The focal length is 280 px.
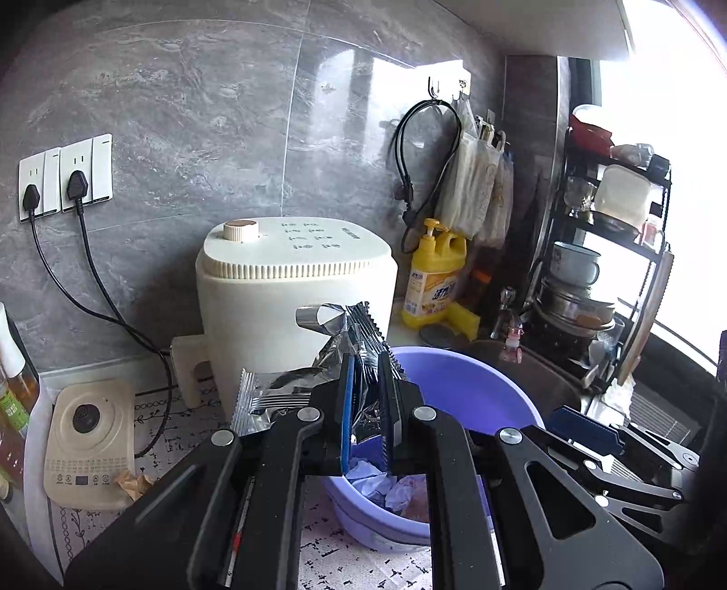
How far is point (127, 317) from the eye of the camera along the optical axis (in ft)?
1.03

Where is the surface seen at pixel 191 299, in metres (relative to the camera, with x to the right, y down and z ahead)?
(-0.264, 0.013, 0.374)

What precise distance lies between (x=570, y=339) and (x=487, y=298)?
25.2 centimetres

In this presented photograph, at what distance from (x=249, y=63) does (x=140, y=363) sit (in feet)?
1.60

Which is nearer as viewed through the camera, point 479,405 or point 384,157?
point 479,405

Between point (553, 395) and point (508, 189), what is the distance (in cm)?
49.0

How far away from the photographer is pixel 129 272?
29.6cm

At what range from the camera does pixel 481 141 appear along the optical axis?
1.665ft

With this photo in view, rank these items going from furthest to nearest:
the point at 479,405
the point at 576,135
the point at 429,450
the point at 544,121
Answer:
the point at 544,121
the point at 576,135
the point at 479,405
the point at 429,450

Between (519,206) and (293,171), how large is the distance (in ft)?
1.85

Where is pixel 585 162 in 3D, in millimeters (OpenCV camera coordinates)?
(541, -314, 463)

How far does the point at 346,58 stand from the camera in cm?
34.4

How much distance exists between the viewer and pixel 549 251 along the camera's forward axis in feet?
2.01

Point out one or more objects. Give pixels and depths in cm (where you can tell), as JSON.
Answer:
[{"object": "crumpled silver foil wrapper", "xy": [332, 363], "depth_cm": 14.7}, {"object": "brown paper scrap", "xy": [134, 481]}, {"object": "purple plastic basin", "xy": [459, 390], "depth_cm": 27.5}, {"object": "dish rack", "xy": [605, 254]}, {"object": "flat cream appliance", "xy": [89, 440]}]

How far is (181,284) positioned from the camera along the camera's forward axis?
356mm

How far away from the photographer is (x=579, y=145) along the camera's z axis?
0.44m

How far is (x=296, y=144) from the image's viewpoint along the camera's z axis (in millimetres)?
375
